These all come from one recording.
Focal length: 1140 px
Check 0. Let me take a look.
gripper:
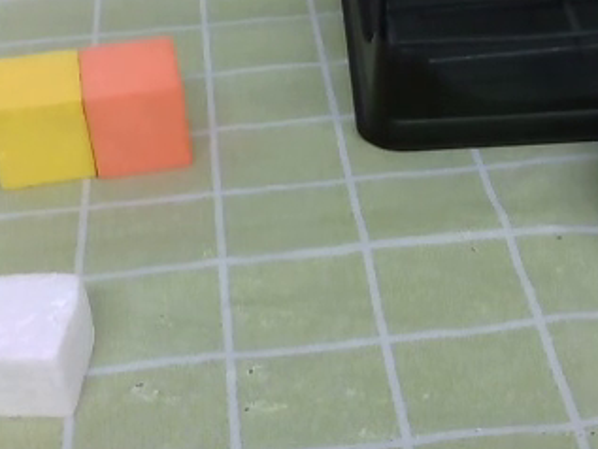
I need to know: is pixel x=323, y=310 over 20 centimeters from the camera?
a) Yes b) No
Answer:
a
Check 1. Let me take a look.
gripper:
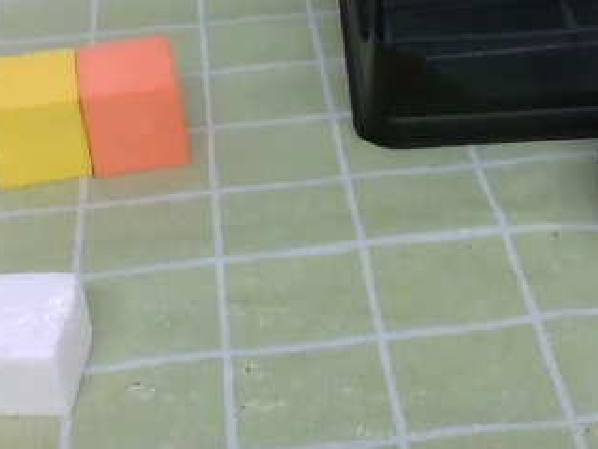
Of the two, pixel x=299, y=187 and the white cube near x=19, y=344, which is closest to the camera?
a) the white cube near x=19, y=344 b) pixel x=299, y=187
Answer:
a
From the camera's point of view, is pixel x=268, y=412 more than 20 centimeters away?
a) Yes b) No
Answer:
a
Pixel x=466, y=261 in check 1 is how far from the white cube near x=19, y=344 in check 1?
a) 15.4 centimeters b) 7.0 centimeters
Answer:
a
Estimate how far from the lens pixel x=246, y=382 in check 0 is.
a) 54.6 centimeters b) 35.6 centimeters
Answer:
b
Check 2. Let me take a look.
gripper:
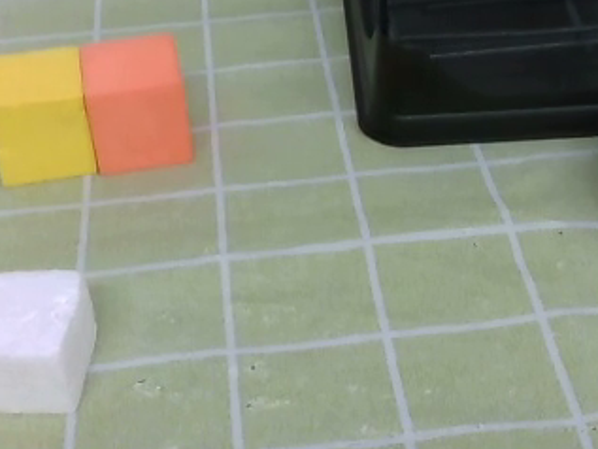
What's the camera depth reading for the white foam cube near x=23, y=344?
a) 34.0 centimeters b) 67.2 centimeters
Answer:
a
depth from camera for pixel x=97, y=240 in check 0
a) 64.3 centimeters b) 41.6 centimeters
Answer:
b
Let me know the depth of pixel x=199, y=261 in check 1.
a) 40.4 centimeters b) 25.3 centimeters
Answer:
a
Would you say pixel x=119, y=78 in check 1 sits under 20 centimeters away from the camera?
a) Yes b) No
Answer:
b
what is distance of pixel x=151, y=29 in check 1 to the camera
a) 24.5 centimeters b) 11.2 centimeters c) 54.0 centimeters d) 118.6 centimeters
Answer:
c
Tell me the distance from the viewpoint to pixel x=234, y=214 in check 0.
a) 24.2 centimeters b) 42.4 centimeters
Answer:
b
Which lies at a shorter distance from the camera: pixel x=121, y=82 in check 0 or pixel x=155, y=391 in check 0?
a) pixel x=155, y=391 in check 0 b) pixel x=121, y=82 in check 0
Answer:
a
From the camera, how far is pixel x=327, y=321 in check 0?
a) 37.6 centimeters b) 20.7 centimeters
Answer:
a
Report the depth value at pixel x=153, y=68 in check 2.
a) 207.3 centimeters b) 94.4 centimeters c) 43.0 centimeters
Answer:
c
